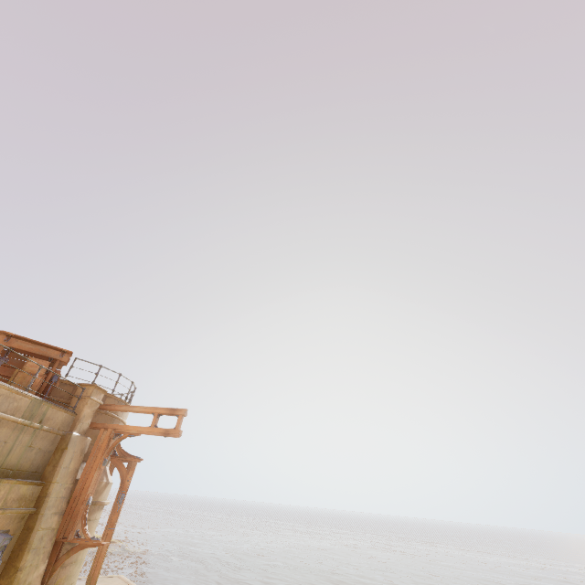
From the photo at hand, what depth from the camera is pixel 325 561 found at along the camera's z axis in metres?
41.8

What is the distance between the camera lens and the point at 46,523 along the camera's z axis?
8.98 m

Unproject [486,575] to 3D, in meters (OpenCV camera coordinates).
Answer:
(28.85, 42.01, 43.44)

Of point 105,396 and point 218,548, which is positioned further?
point 218,548

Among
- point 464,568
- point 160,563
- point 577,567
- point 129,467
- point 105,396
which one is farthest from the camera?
point 577,567

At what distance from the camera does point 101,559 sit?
36.3 feet

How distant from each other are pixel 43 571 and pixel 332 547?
213 ft

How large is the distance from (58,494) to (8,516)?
1.35 meters

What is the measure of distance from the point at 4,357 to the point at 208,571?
1295 inches

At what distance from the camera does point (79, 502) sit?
395 inches

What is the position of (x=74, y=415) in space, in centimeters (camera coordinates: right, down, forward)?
(-791, 446, 1061)

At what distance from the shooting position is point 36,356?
431 inches

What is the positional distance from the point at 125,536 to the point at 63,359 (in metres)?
54.2

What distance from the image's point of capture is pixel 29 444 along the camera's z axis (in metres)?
8.96

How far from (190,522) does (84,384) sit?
304 ft

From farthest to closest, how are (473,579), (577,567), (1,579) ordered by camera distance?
1. (577,567)
2. (473,579)
3. (1,579)

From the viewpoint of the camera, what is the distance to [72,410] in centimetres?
1061

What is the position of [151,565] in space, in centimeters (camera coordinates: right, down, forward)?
(-1456, 2813, 3016)

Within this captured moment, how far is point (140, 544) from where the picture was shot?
135ft

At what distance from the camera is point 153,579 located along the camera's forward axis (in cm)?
2542

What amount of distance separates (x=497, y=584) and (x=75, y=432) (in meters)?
54.5

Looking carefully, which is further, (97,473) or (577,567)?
(577,567)

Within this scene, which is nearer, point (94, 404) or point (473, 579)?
point (94, 404)
